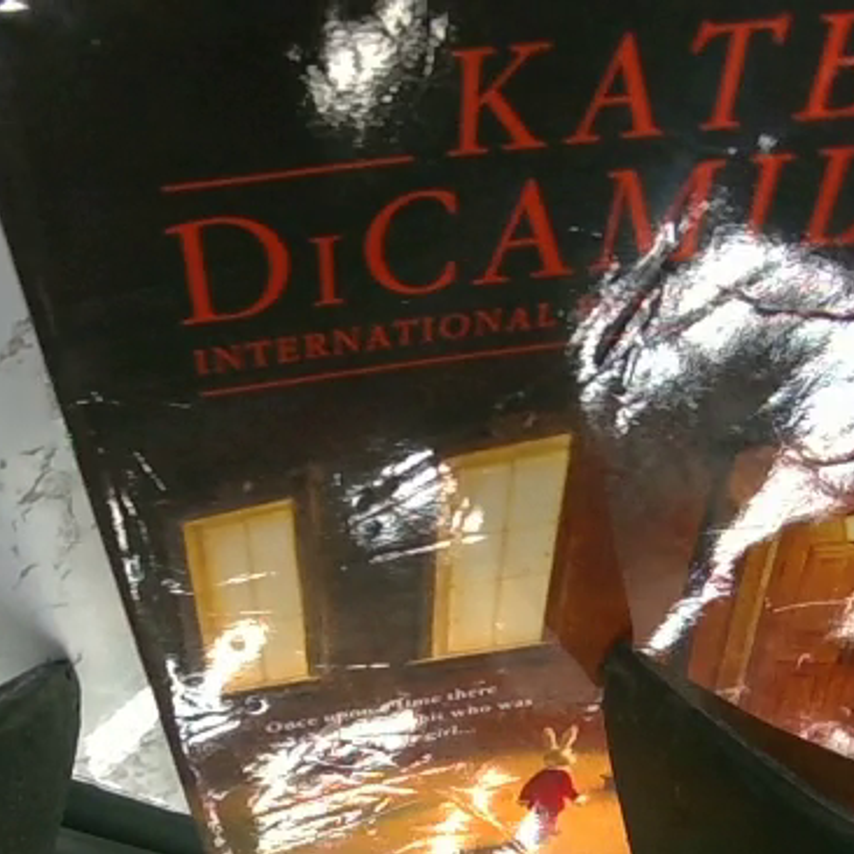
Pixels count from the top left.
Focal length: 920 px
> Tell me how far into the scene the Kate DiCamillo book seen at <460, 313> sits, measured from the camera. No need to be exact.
From the viewpoint of this photo, the Kate DiCamillo book seen at <460, 313> is 10 centimetres away.
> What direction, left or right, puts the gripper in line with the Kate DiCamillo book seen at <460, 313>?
To grasp the Kate DiCamillo book seen at <460, 313>, the jaws have to slide right.
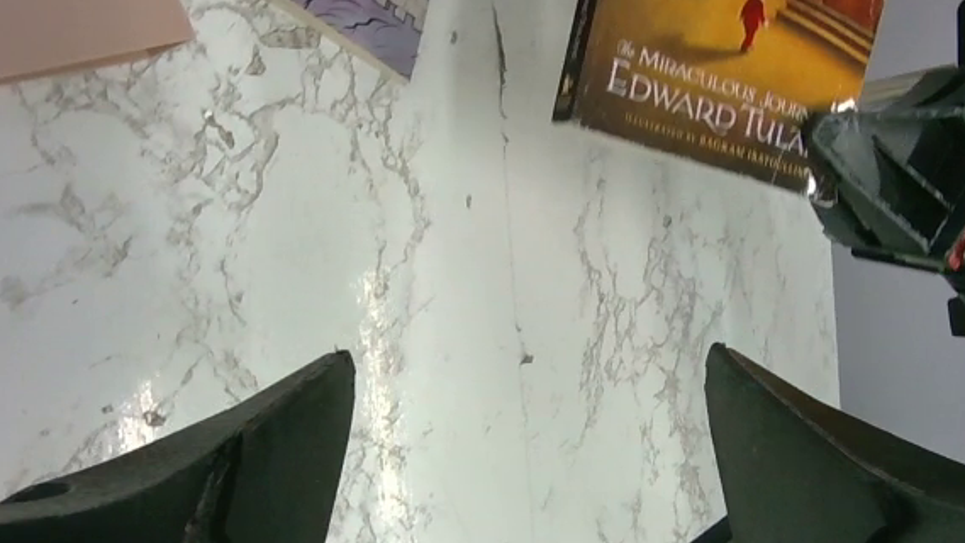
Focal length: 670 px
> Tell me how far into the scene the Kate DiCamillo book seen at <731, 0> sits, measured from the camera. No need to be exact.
From the viewpoint of this photo, the Kate DiCamillo book seen at <731, 0> is 25 centimetres away.
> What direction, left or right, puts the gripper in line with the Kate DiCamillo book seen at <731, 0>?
To grasp the Kate DiCamillo book seen at <731, 0>, the jaws have to slide right.
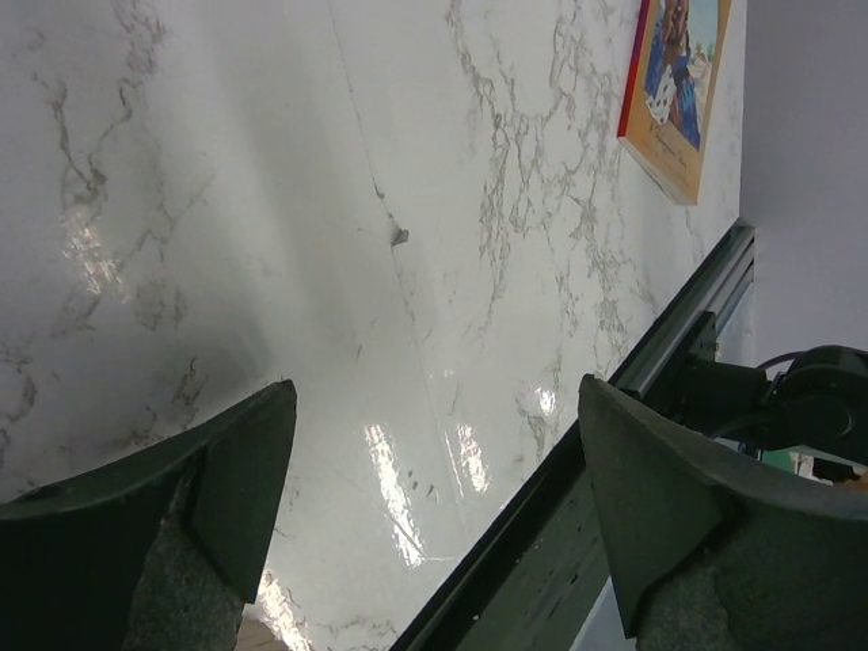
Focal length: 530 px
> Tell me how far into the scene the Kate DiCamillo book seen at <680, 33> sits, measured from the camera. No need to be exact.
From the viewpoint of this photo, the Kate DiCamillo book seen at <680, 33> is 36 centimetres away.
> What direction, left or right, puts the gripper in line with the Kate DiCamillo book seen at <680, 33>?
To grasp the Kate DiCamillo book seen at <680, 33>, the jaws have to slide right.
